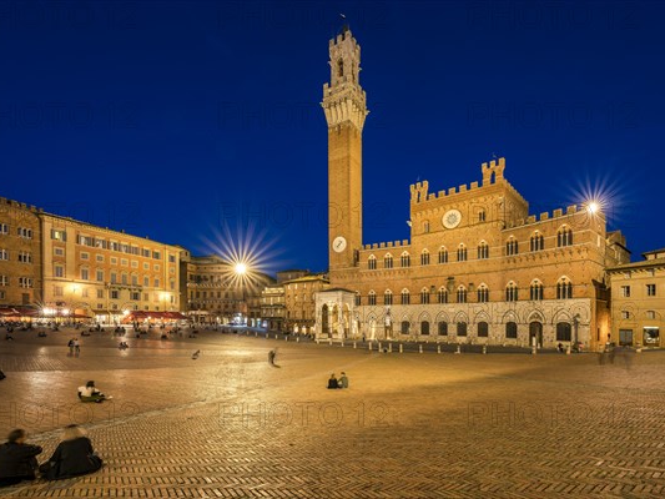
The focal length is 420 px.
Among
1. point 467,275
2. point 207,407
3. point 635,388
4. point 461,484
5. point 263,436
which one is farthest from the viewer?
point 467,275

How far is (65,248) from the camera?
6190 cm

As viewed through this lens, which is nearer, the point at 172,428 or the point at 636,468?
the point at 636,468

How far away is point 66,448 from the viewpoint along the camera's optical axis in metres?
7.89

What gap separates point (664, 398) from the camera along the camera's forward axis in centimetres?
1469

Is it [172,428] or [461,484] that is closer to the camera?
[461,484]

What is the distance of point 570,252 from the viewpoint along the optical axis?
130 feet

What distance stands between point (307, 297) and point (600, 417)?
64493 millimetres

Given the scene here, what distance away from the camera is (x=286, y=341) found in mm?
48621

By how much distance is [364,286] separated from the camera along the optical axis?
5776 cm

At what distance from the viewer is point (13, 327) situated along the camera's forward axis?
143 ft

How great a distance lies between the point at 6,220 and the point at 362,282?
1876 inches

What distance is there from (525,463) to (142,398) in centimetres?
1310

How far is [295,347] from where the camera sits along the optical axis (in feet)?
132

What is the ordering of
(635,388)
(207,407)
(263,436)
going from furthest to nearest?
(635,388) → (207,407) → (263,436)

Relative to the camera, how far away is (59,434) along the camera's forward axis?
36.6ft

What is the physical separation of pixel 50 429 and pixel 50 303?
5698 centimetres

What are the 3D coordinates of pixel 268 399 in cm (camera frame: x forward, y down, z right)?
(1547, 556, -234)

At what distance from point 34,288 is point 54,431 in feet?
186

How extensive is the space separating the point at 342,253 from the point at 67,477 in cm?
5273

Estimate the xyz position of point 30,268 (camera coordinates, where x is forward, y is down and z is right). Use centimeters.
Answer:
(5750, 262, -4098)

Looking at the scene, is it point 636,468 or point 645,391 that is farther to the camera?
point 645,391

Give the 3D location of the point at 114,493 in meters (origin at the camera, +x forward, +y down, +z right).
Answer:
(7.32, 4.23, -3.78)
